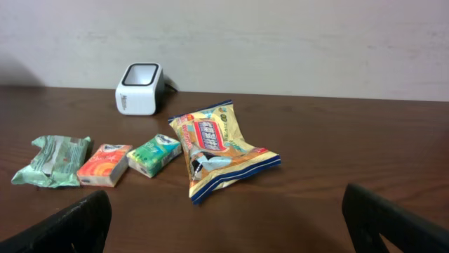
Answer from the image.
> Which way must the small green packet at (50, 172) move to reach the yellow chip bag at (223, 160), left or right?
right
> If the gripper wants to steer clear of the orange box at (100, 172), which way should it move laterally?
right
